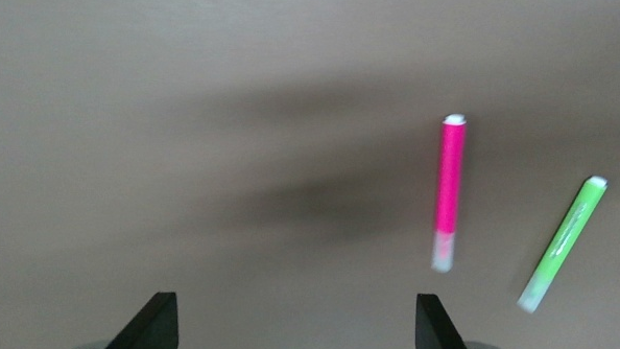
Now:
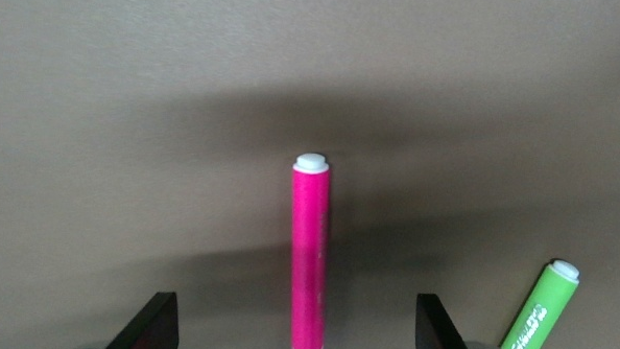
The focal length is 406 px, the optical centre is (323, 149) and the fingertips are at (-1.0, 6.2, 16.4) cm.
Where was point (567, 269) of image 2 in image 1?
[599, 180]
